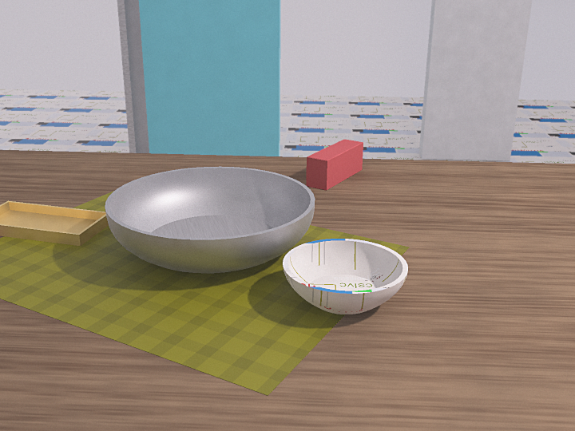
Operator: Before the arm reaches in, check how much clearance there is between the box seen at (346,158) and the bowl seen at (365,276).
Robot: 8.6 inches
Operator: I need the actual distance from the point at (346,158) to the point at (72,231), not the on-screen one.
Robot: 13.6 inches
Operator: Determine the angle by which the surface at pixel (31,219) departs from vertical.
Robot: 90°
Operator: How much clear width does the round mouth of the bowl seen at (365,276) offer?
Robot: 3.7 inches
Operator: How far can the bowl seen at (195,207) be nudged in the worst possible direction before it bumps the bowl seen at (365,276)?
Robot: 0.4 inches
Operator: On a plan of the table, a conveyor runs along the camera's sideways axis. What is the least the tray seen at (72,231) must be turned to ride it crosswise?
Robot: 75°
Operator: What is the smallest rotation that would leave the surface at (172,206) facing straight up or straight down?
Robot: 43°
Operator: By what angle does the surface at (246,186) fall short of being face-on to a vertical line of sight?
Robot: 70°
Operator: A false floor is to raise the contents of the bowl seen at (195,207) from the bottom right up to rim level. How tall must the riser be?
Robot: 1.8 inches
